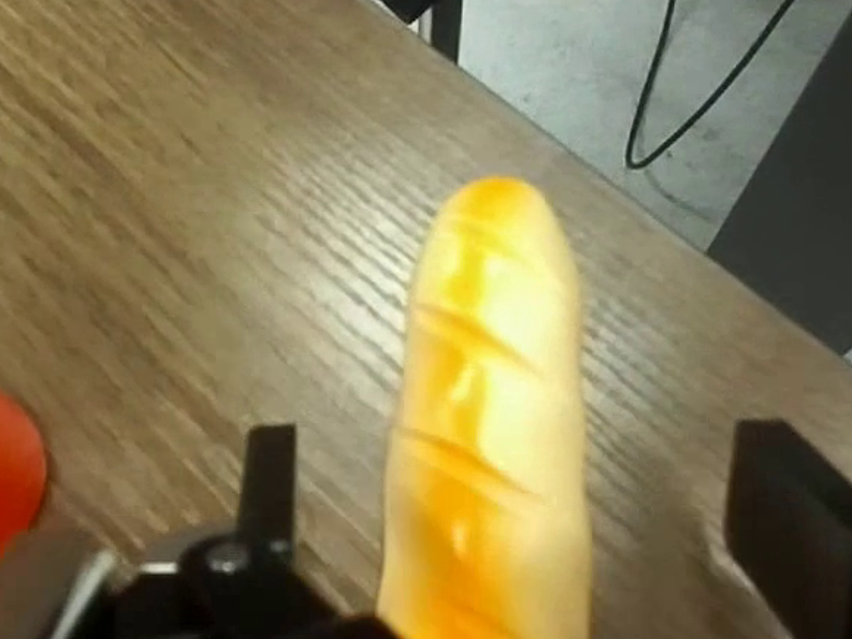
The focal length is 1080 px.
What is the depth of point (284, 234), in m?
0.216
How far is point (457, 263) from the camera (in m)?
0.160
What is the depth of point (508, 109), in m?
0.219
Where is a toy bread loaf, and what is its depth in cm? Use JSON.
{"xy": [486, 501], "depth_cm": 14.5}
